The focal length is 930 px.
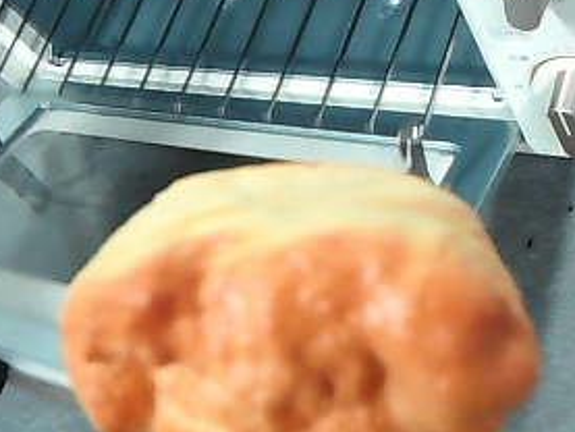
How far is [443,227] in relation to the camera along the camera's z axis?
0.290ft

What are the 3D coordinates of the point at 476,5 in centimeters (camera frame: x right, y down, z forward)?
(6.1, -6.8, 30.2)

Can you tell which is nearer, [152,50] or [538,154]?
[538,154]

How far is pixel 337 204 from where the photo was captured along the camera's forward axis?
3.62 inches

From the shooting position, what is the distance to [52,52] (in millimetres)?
512

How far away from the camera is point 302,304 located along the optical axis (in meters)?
0.079

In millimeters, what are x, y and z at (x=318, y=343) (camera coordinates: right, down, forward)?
(3, 11, 79)

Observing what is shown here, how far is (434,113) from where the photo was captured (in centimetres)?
38.5

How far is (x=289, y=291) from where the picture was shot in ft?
0.259

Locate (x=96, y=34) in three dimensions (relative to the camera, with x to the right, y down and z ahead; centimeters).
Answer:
(-10.7, -10.2, 52.9)

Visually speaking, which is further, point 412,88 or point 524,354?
point 412,88

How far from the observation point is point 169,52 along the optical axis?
0.507m

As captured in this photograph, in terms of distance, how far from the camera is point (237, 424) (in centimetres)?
8.0

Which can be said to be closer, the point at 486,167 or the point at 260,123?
the point at 486,167

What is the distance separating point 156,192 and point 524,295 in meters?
0.172

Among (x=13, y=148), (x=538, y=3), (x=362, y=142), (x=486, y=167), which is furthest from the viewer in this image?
(x=13, y=148)

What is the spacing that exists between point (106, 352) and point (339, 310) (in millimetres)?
21

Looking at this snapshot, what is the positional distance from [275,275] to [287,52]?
0.403 meters

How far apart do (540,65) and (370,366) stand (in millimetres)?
261

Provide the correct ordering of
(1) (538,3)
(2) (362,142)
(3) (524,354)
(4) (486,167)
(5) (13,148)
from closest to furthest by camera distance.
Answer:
1. (3) (524,354)
2. (1) (538,3)
3. (4) (486,167)
4. (2) (362,142)
5. (5) (13,148)

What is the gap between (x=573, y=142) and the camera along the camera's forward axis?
32.2 cm

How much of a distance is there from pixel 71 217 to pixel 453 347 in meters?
0.390

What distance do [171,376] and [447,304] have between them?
0.025 m
